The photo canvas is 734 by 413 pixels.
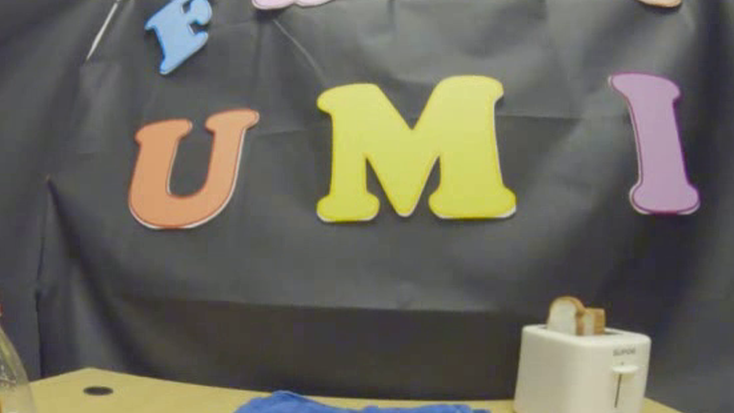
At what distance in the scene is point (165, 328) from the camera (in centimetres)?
82.3

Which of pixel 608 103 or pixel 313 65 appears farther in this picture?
pixel 313 65

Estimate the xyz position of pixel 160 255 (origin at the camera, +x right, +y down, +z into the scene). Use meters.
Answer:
(-0.440, 0.102, 0.868)

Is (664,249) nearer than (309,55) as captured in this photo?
Yes

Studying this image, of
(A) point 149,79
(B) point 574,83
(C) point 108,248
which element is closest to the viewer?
(B) point 574,83

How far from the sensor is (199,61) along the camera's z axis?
1.01 meters

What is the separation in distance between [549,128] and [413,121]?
0.837ft

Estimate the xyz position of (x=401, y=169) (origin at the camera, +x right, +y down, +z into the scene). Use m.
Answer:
(0.065, -0.079, 0.814)

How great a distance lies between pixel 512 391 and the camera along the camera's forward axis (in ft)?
2.25

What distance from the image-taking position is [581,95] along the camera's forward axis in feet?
2.49

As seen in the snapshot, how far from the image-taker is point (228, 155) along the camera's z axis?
898 mm

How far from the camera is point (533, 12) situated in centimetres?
83.9

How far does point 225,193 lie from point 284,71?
348 millimetres

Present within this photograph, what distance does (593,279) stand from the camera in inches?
26.88

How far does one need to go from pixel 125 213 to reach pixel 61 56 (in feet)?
2.08

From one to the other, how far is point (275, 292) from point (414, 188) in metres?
0.34

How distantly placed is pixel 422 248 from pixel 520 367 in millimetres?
284

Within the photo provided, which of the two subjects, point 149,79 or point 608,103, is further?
point 149,79

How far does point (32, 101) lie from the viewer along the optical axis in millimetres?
903

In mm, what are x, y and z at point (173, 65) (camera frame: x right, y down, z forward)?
(-472, -444, 1023)

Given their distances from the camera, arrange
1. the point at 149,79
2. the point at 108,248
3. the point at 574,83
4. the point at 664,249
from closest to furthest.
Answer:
1. the point at 664,249
2. the point at 574,83
3. the point at 108,248
4. the point at 149,79

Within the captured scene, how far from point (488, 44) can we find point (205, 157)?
65.3 cm

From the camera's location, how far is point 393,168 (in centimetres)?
81.8
